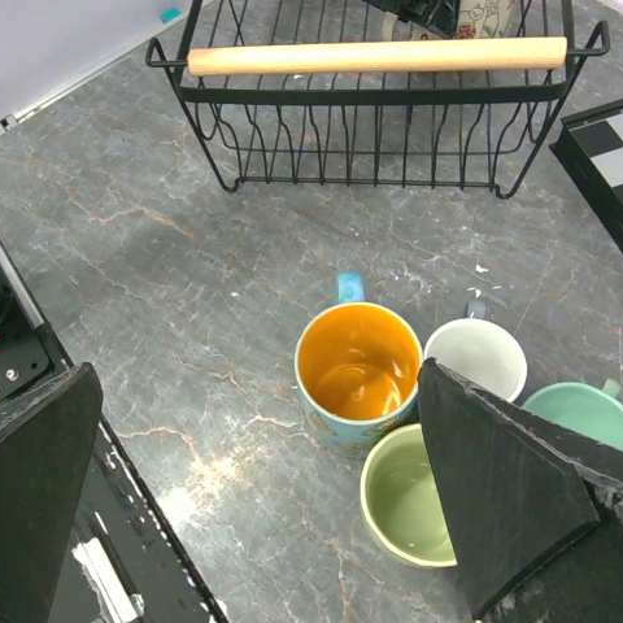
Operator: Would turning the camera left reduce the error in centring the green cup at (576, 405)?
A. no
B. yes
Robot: A
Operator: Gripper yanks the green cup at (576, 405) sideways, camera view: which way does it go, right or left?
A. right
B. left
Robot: B
